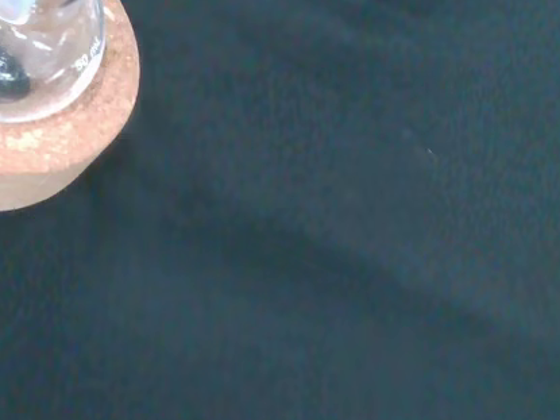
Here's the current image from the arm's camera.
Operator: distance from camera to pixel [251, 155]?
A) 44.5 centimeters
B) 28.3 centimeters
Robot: B)
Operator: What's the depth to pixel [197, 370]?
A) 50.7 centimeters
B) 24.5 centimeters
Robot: B)
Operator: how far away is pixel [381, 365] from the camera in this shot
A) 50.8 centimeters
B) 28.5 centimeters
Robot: B)
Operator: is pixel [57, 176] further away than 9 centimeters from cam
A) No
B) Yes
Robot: B)
